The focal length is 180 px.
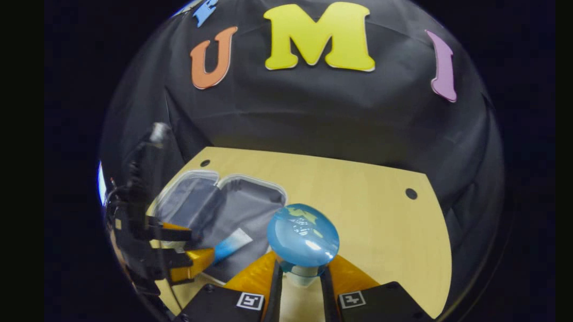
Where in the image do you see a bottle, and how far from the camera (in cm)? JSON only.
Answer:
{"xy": [302, 238], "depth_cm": 7.5}

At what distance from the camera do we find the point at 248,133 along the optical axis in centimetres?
71.8

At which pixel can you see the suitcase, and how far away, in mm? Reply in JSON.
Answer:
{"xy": [246, 194], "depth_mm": 474}

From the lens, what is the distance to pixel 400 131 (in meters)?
0.506

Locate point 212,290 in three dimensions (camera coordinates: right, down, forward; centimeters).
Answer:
(-4.1, 7.2, 5.9)

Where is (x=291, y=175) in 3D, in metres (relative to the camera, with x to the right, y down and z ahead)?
(0.016, 0.053, 0.556)

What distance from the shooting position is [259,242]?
33.6 centimetres

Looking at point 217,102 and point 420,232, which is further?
point 217,102

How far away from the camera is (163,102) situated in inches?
28.70

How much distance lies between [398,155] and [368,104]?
252 mm

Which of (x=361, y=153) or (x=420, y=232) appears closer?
(x=420, y=232)

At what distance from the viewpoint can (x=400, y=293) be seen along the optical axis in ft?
0.150

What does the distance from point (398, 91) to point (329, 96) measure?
0.223 m

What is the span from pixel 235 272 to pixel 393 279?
33.7 centimetres

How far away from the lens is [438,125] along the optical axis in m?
0.426

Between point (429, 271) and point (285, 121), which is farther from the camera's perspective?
point (285, 121)

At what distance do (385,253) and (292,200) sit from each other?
287mm

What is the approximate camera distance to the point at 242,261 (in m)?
0.299

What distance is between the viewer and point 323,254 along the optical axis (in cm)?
6.9
